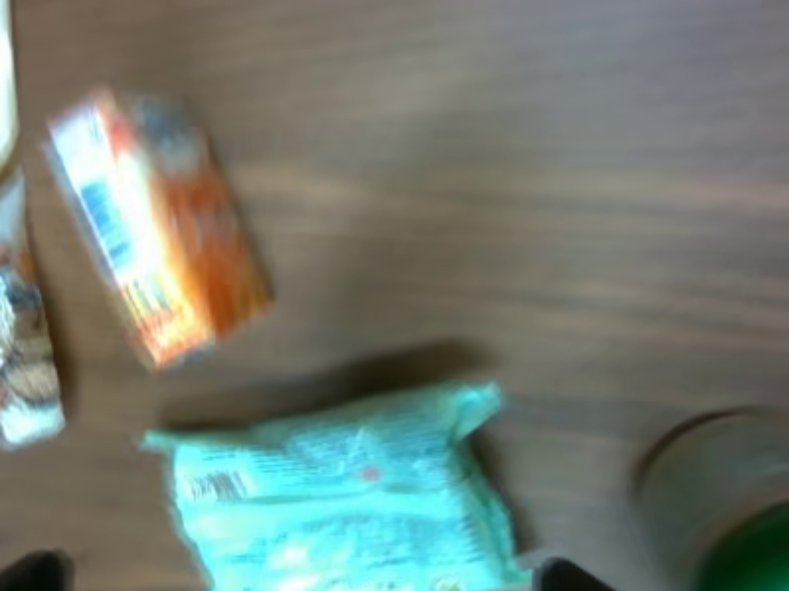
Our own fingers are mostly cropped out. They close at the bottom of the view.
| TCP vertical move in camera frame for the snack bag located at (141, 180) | up |
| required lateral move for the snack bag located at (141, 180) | left |
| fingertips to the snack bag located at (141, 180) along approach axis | 10.0 centimetres |
